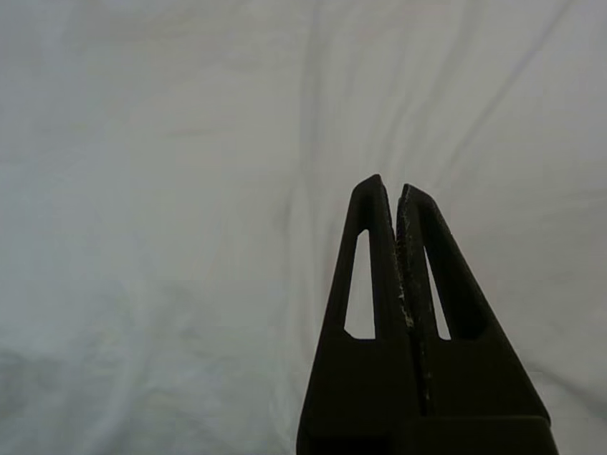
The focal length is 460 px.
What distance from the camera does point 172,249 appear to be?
13.26 inches

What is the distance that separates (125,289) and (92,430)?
0.121 meters

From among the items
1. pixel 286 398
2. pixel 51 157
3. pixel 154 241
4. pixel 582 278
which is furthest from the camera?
pixel 51 157

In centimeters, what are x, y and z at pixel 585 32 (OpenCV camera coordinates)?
(16.3, -11.3, 24.8)

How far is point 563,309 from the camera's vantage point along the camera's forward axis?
0.751 ft

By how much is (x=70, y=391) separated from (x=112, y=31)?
321 millimetres

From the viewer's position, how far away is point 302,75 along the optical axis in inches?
14.09

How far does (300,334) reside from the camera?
0.274m

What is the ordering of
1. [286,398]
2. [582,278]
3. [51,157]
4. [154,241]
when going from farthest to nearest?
[51,157]
[154,241]
[286,398]
[582,278]

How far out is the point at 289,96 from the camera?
353 millimetres

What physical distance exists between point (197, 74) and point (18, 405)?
29.5cm

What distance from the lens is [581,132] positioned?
0.768ft

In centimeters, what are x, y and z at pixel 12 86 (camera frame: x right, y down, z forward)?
(-27.0, -13.3, 47.0)

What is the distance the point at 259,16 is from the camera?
0.405 metres

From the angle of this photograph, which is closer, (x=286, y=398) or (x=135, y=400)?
(x=286, y=398)

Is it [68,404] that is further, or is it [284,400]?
[68,404]

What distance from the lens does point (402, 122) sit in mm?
276

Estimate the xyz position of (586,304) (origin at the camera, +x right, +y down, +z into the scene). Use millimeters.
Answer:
(147, 40, 226)

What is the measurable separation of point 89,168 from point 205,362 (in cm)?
18.2

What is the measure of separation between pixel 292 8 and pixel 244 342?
27.5 cm

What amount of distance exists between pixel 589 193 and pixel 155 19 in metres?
0.402

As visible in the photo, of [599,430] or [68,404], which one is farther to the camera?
[68,404]

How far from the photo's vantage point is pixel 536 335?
0.762ft
